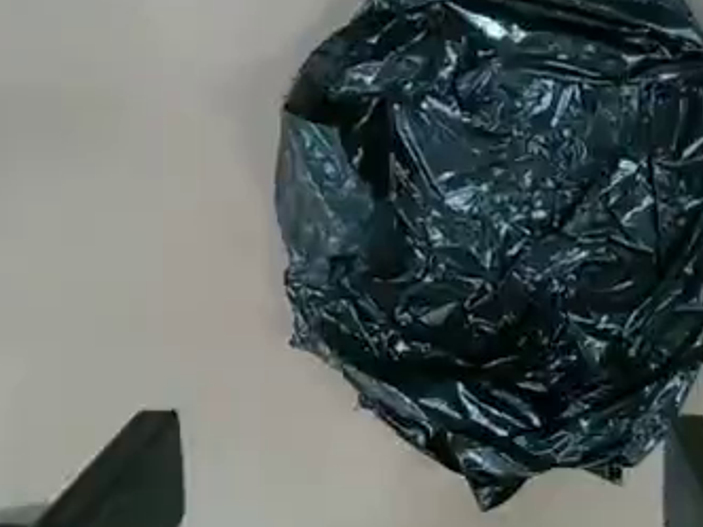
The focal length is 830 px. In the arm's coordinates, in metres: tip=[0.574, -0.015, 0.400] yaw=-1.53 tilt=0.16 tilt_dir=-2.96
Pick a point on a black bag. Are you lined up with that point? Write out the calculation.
Black bag: at (532, 204)
Where the gripper would land: (454, 71)
Offset right in the picture: about 0.052 m
Offset up in the picture: about -0.096 m
Picture right, in the arm's axes = (cos(yaw), sin(yaw)) = (cos(-1.53), sin(-1.53)) = (0.041, -0.999)
Picture up, in the arm's axes = (-sin(yaw), cos(yaw)) = (0.999, 0.041)
Move = offset right * picture right + offset up * picture up = 0.052 * (0.041, -0.999) + (-0.096) * (0.999, 0.041) = (-0.094, -0.056) m
Target = tip + move = (0.574, -0.015) + (-0.094, -0.056) = (0.480, -0.071) m
Distance to move = sqrt((-0.094)^2 + (-0.056)^2) = 0.109 m
Lined up (within 0.02 m)? 0.109 >= 0.02, so no
